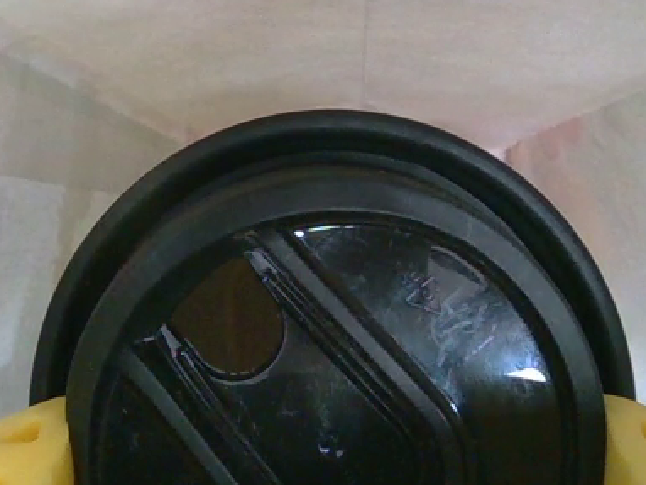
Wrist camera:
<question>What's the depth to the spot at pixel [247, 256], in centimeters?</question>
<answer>roughly 8.4 cm</answer>
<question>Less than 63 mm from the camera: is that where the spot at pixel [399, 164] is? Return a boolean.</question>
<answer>false</answer>
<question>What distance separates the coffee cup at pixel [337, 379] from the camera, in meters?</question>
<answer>roughly 0.085 m</answer>
